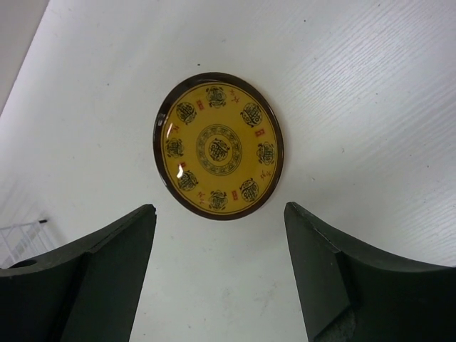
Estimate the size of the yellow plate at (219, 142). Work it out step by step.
True size: about 14.6 cm
Edges: (194, 76), (241, 216)
Size in pixels = sqrt((241 - 194)^2 + (216 - 76)^2) = 148 px
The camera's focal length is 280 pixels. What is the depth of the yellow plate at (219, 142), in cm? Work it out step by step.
Distance = focal length * true size / size in pixels = 280 * 14.6 / 148 = 27.6 cm
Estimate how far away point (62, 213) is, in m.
0.452
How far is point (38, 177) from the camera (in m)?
0.461
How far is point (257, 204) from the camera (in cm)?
27.9
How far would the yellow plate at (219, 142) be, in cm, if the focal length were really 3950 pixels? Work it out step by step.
Distance = focal length * true size / size in pixels = 3950 * 14.6 / 148 = 389.7 cm
